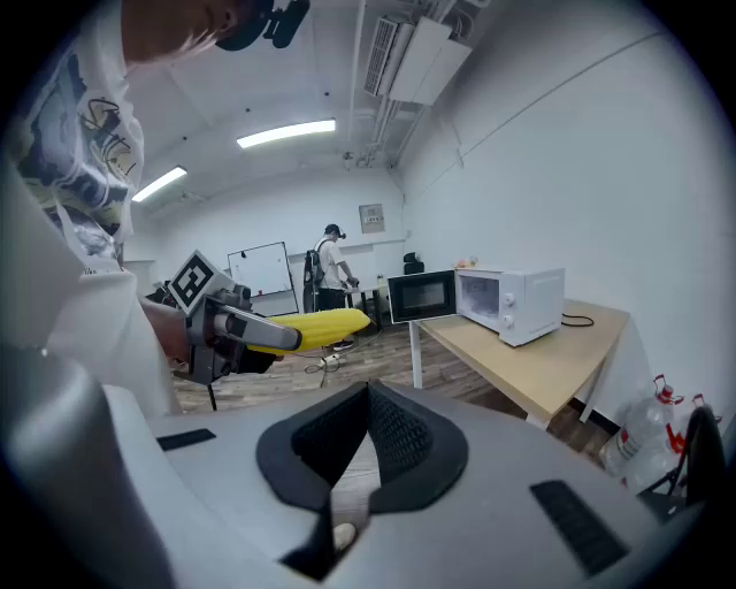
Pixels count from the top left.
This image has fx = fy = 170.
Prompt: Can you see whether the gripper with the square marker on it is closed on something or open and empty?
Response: Closed on something

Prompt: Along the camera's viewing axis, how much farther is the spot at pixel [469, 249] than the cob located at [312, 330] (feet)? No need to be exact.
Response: about 5 ft

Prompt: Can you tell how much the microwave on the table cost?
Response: No, I can't tell its price

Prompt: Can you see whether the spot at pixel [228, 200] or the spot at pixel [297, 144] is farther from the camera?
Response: the spot at pixel [228, 200]

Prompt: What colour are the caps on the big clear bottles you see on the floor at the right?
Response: The caps on the bottles are red.

